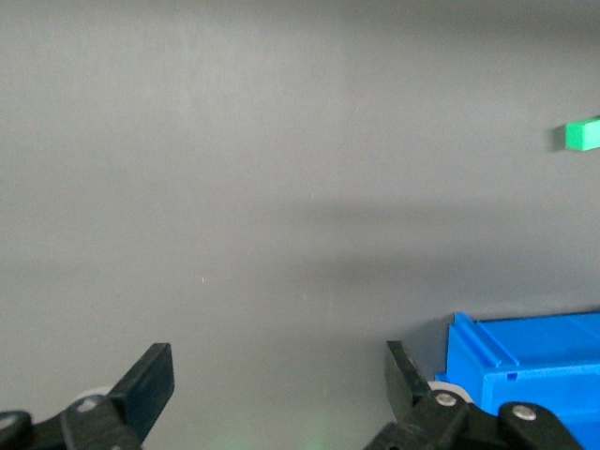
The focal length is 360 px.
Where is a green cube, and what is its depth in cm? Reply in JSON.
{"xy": [582, 135], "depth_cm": 49.4}
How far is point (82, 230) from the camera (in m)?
0.534
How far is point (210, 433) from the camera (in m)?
0.636
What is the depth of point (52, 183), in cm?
51.5
